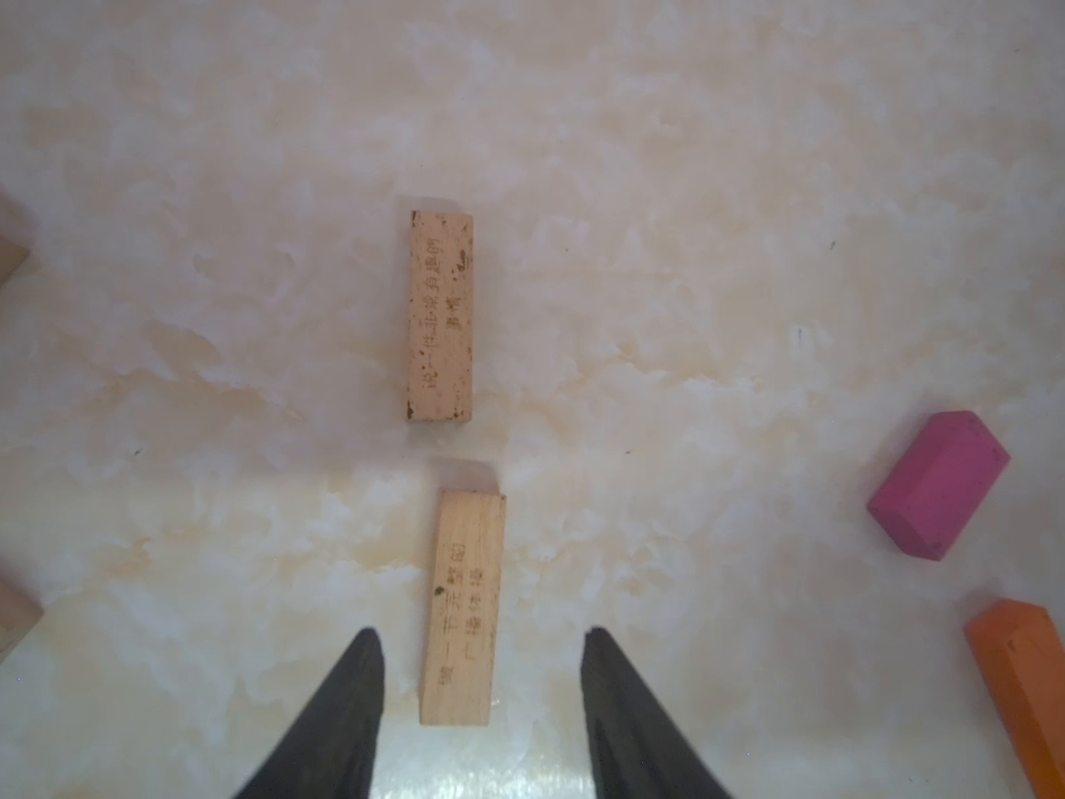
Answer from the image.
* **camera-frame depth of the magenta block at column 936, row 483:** 19.2 cm
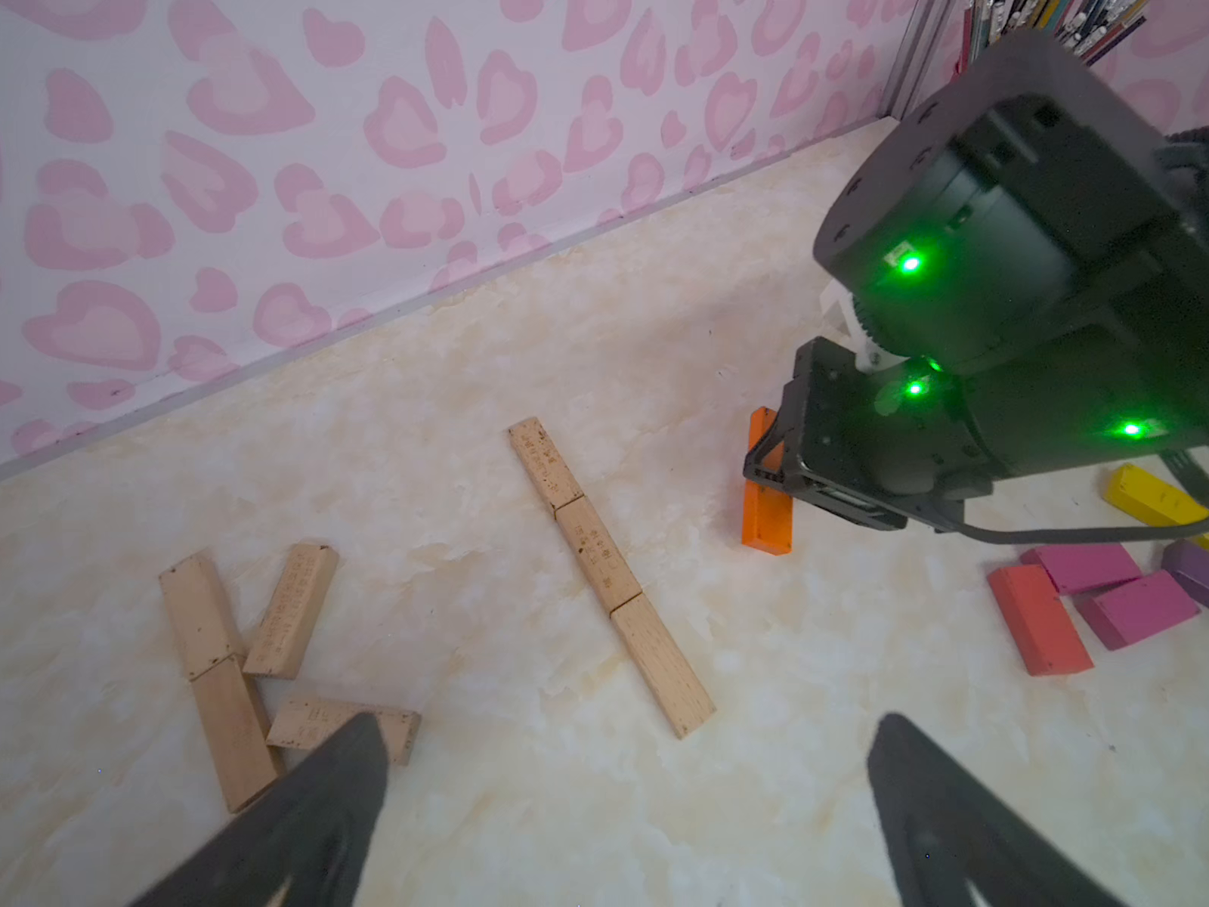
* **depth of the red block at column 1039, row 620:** 31.0 cm
